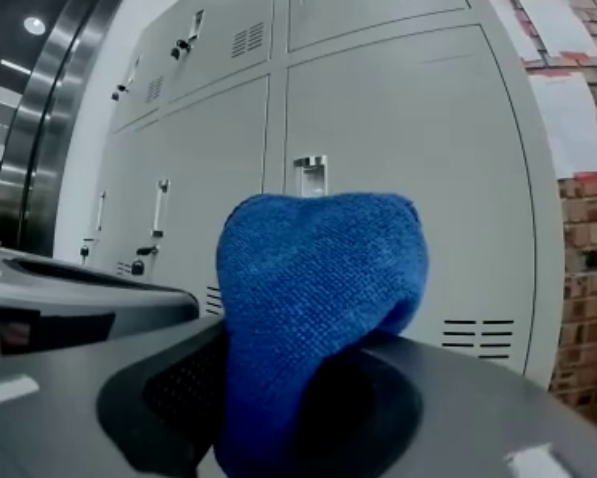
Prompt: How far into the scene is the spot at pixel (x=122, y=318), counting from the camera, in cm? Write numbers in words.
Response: eight centimetres

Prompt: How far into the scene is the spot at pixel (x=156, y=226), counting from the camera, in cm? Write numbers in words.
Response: forty centimetres

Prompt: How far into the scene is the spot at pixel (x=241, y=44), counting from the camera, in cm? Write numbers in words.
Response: thirty-four centimetres

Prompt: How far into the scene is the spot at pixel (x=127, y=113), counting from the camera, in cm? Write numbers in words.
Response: fifty centimetres

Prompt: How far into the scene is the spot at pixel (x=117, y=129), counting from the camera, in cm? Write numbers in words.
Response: fifty-two centimetres

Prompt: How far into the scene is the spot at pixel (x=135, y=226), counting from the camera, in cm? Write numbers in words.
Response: forty-three centimetres

